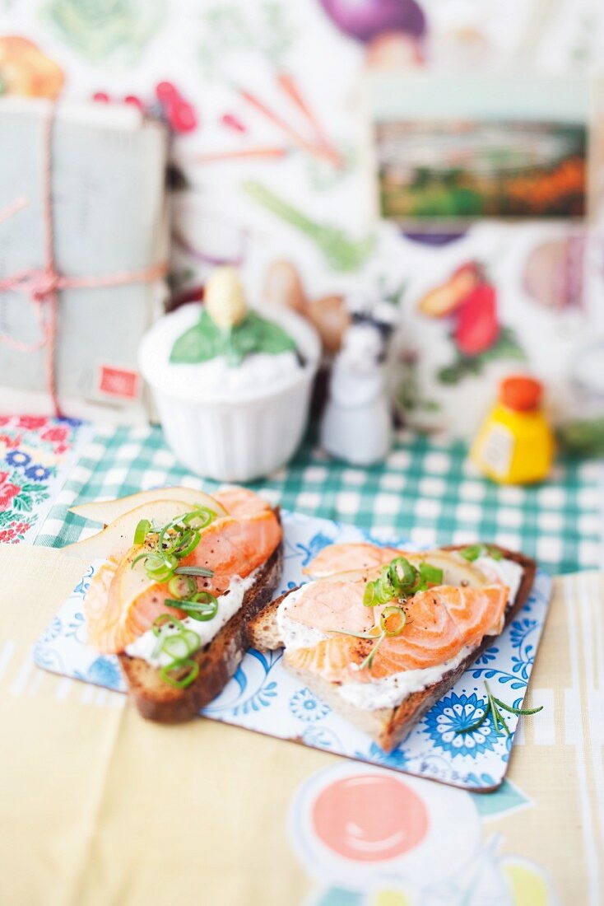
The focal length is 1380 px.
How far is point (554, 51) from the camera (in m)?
0.672
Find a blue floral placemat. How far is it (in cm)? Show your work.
Position in the image: (313, 716)
Endpoints: (41, 640), (519, 705)
Size in the image = √((519 - 41)² + (705 - 640)²) = 482 px
Actual size ≈ 20.7 cm
Distance = focal length · actual size / size in the image = 1380 · 20.7 / 482 = 59.3 cm
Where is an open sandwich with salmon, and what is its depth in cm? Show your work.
Position in the image: (393, 628)
Endpoints: (260, 650), (531, 581)
Size in the image = √((531 - 260)² + (650 - 581)²) = 280 px
Actual size ≈ 12.2 cm
Distance = focal length · actual size / size in the image = 1380 · 12.2 / 280 = 60.1 cm
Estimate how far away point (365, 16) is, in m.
0.675
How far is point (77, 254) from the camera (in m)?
0.719
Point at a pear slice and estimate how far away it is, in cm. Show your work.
Position in the image: (146, 498)
Endpoints: (70, 511), (216, 500)
Size in the image = √((216 - 70)² + (511 - 500)²) = 146 px
Actual size ≈ 6.9 cm
Distance = focal length · actual size / size in the image = 1380 · 6.9 / 146 = 65.2 cm
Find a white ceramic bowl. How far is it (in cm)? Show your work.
Position in the image: (231, 414)
Endpoints: (144, 378), (305, 425)
Size in the image = √((305 - 144)² + (425 - 378)²) = 168 px
Actual size ≈ 8.7 cm
Distance = focal length · actual size / size in the image = 1380 · 8.7 / 168 = 71.5 cm
